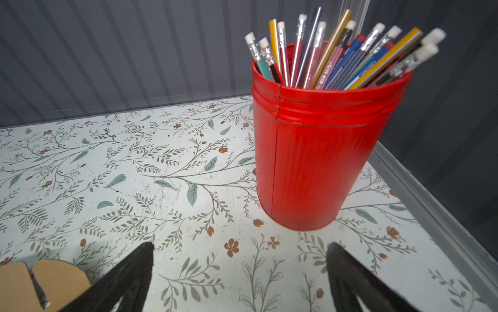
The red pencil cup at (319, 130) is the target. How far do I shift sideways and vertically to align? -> right 52 millimeters, up 49 millimeters
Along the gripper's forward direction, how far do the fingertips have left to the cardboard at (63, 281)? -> approximately 40 millimeters
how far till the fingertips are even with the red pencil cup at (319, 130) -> approximately 43 millimeters
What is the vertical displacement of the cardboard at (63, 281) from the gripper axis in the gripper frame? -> down 96 millimeters
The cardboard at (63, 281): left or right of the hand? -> left
